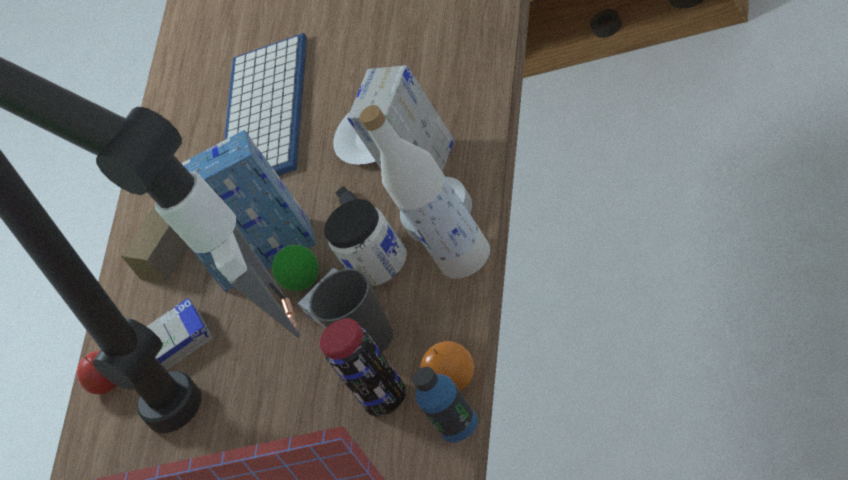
- Of the cup near (x=351, y=303) and point (x=655, y=94), which lies nearer to the camera?
- the cup near (x=351, y=303)
- Of point (x=345, y=122) and the jar near (x=362, y=367), which lies nearer to the camera?
- the jar near (x=362, y=367)
- Of point (x=140, y=343) and point (x=204, y=243), which lies nearer to the camera?
- point (x=204, y=243)
- Of the keyboard near (x=269, y=100) and point (x=485, y=447), which lies nearer to the camera?
- point (x=485, y=447)
- Checking: how far is the box near (x=155, y=250) from my camera right now? [metres] Roughly is fine.
- about 3.4 m
- Give me the range from the camera to point (x=235, y=140). [metres] Roughly is fine.
- about 3.3 m
- depth from camera for point (x=117, y=368)
[metres] Roughly is fine.
- about 3.1 m
